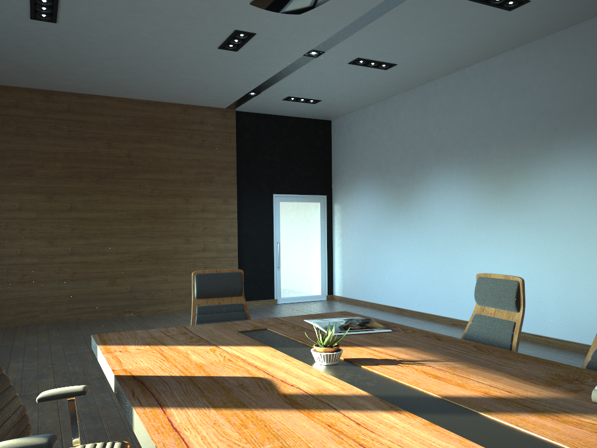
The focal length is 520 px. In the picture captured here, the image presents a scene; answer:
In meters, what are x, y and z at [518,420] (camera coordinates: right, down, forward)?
(0.68, 0.54, 1.60)

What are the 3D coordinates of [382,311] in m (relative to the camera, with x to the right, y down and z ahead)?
(1.47, 1.12, 9.04)

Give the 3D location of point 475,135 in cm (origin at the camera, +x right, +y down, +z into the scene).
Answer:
(247, -158, 722)

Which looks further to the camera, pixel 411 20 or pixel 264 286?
pixel 264 286

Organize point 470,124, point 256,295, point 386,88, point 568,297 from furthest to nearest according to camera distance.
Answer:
point 256,295 → point 386,88 → point 470,124 → point 568,297

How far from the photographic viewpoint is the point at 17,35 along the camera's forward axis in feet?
19.6

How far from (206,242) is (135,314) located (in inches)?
69.0

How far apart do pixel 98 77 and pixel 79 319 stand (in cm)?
384

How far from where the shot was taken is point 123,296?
878cm

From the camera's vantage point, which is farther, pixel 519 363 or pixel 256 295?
pixel 256 295

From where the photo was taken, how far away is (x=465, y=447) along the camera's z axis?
1.41m

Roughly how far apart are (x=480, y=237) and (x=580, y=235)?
4.86 ft

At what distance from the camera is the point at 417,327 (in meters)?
7.51

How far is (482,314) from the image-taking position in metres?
3.25

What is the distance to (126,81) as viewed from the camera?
25.6 ft

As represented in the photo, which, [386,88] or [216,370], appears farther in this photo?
[386,88]

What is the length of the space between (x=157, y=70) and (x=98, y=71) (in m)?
0.85

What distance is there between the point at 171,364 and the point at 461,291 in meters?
5.96

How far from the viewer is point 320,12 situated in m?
5.45

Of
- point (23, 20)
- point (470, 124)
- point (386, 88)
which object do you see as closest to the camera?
point (23, 20)

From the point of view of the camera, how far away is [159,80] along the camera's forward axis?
7.76 meters

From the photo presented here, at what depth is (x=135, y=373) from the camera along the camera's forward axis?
2.20 meters

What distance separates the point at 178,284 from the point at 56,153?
2.93 m
